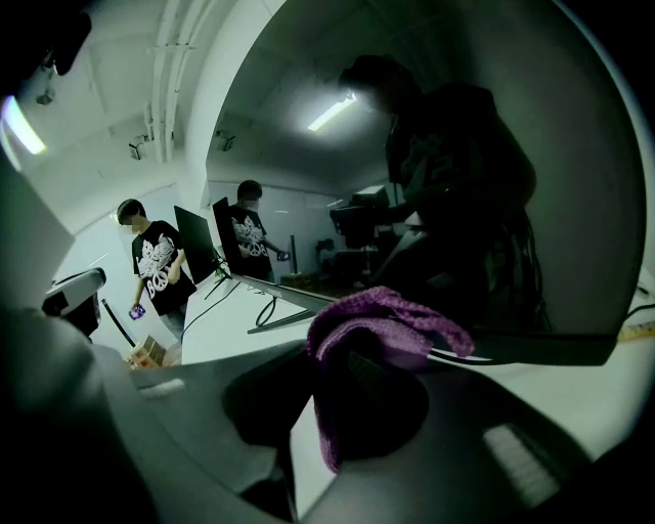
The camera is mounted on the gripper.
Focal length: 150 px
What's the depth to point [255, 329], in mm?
331mm

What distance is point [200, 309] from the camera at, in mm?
606mm

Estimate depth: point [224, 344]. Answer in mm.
318mm

